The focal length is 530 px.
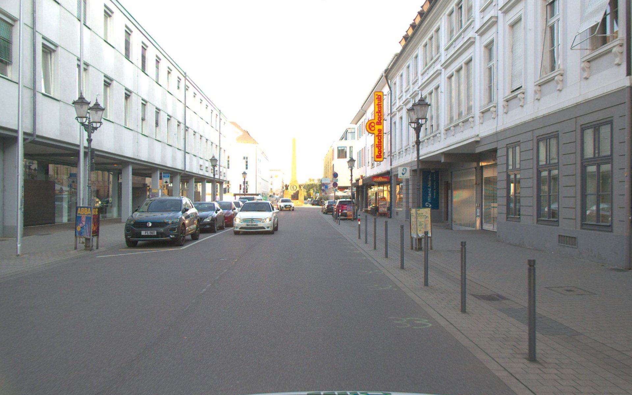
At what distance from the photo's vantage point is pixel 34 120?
65.1ft

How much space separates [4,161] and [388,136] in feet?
102

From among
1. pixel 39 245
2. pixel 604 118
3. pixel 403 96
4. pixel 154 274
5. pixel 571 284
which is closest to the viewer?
pixel 571 284

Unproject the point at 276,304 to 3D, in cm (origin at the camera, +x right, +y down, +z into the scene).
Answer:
(-65, 152, 768)

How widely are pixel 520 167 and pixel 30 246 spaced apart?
16.0 meters

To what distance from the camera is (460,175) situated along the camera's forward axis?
101ft

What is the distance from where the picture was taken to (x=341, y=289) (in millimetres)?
9095

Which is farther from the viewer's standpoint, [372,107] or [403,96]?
[372,107]

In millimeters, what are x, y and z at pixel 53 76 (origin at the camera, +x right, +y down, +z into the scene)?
(-11065, -4639, 21949)

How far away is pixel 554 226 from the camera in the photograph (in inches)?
593

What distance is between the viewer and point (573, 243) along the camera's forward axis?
45.8ft

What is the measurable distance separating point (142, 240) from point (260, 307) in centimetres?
1021

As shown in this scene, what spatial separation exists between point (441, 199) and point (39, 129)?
23.9m

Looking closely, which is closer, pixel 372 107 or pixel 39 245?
pixel 39 245

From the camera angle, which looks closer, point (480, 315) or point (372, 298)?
point (480, 315)

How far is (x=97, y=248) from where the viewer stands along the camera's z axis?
53.8 feet

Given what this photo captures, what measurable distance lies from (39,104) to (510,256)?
1755cm

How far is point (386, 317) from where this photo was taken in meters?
6.93

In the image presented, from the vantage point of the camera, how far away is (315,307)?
24.8ft

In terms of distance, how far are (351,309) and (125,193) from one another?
27.6m

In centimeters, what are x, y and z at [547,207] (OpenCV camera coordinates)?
(686, 38, 1612)

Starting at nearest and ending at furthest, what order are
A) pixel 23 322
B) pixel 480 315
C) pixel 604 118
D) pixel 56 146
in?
pixel 23 322
pixel 480 315
pixel 604 118
pixel 56 146

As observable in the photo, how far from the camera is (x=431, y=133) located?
30.3 meters
